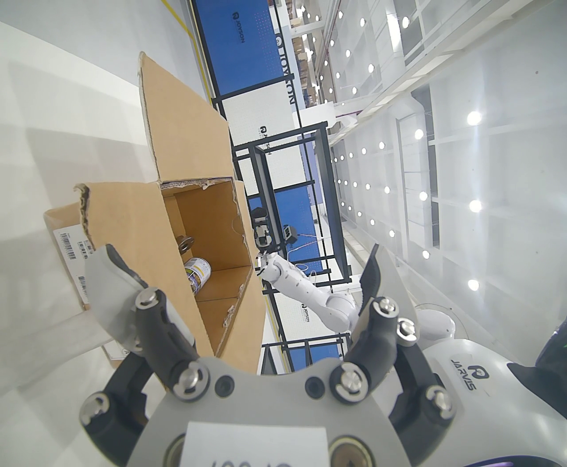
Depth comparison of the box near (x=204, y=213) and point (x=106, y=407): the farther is the box near (x=204, y=213).
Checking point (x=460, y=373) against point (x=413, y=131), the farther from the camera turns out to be point (x=413, y=131).
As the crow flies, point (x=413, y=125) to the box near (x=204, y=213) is 5.55 meters.
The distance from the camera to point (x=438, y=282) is 4.67 meters.
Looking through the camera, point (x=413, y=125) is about 4.39 meters away.
